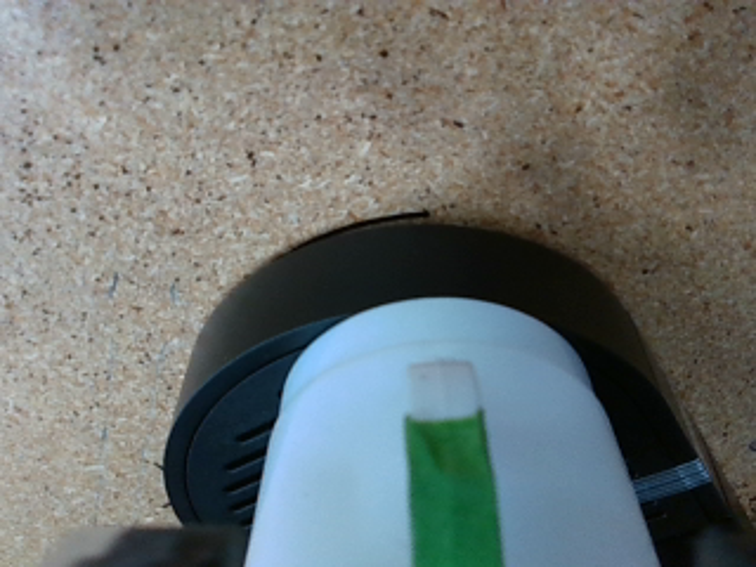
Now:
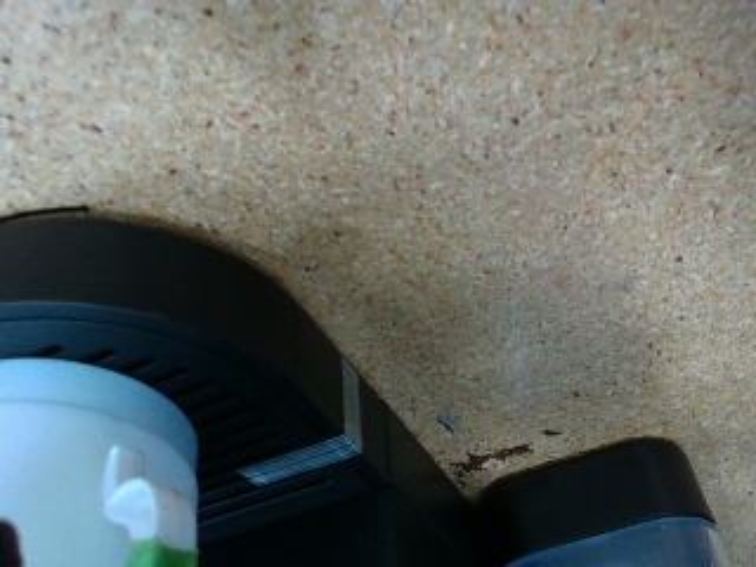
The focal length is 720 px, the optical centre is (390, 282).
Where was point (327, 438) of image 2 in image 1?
[677, 464]
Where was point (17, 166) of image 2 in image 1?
[368, 171]
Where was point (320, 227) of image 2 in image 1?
[671, 222]
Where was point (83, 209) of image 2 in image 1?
[424, 214]
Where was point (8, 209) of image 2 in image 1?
[348, 218]
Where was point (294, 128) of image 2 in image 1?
[670, 107]
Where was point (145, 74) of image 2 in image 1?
[523, 57]
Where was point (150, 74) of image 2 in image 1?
[528, 57]
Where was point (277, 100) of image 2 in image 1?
[660, 75]
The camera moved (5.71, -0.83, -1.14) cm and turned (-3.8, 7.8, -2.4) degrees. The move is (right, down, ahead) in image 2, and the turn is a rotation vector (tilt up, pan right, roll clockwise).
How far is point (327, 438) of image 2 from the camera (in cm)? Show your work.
Match in image 1: (677, 464)
Lens distortion: small
Without the rotation = (677, 464) rotated by (3.8, -7.8, 2.4) degrees = (559, 417)
Disparity in x = 559 - 327 = 232 px
Pixels from centre = 559 - 390 = 169 px
Depth = (focal length * move right - pixels from centre * move ahead) / disparity = (720 * 5.71 - 169 * (-1.14)) / 232 = (4111.2 - (-192.66)) / 232 = 4303.86 / 232 = 18.6 cm
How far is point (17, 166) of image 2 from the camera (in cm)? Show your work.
Match in image 1: (368, 171)
Lens distortion: small
Without the rotation = (368, 171) rotated by (3.8, -7.8, 2.4) degrees = (274, 117)
Disparity in x = 274 - 17 = 257 px
Pixels from centre = 274 - 390 = -116 px
Depth = (focal length * move right - pixels from centre * move ahead) / disparity = (720 * 5.71 - (-116) * (-1.14)) / 257 = (4111.2 - 132.24) / 257 = 3978.96 / 257 = 15.5 cm
